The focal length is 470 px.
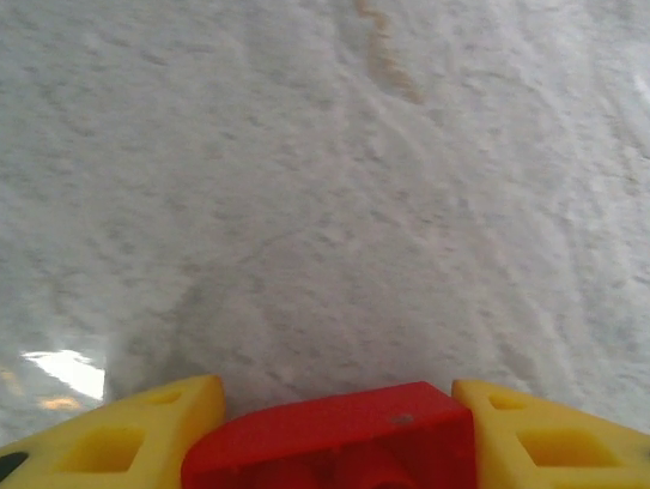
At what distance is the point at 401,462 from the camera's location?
0.077 m

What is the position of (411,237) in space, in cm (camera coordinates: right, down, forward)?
(1.9, -0.1, 10.3)

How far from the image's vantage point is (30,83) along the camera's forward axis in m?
0.089

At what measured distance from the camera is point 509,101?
4.20 inches

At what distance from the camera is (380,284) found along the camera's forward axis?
10.1 cm

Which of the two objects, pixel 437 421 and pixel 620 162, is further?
pixel 620 162

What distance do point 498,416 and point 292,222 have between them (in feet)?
0.171

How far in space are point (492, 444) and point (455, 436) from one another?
13 mm

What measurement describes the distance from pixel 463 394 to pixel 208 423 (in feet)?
0.146

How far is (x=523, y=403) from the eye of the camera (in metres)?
0.077

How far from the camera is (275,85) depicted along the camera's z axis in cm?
9.7

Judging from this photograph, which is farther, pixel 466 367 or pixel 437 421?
pixel 466 367

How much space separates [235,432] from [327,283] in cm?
3.4

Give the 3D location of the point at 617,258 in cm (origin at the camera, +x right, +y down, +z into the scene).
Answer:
(7.1, 0.3, 11.2)

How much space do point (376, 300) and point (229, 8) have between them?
0.224 ft

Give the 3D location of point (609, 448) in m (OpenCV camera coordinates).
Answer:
(0.039, 0.028, 0.064)

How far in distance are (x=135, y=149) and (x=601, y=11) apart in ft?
0.371

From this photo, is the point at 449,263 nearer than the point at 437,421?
No

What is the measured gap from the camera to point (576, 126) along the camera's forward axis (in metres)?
0.110

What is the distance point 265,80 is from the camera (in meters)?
0.097

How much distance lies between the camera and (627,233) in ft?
0.369
